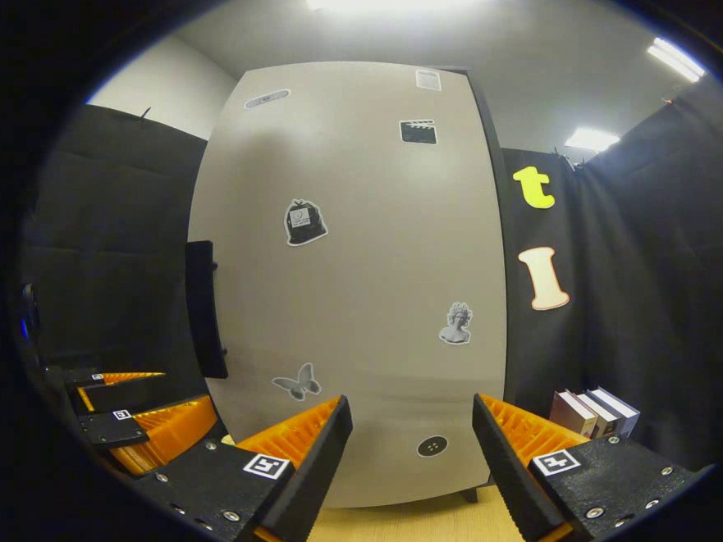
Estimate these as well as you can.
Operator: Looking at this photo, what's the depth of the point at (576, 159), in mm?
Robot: 946 mm
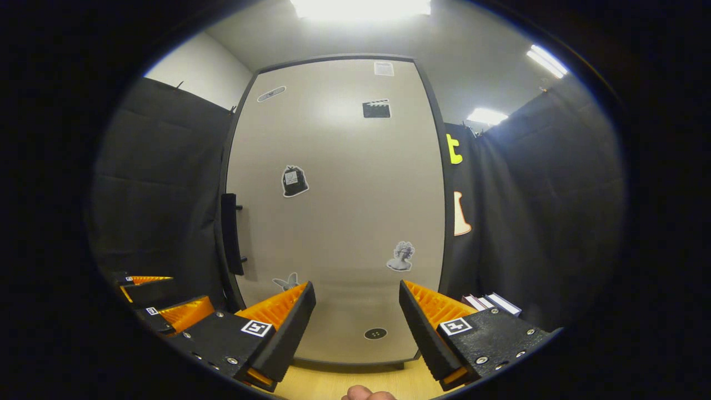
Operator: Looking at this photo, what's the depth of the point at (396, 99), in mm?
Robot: 256 mm
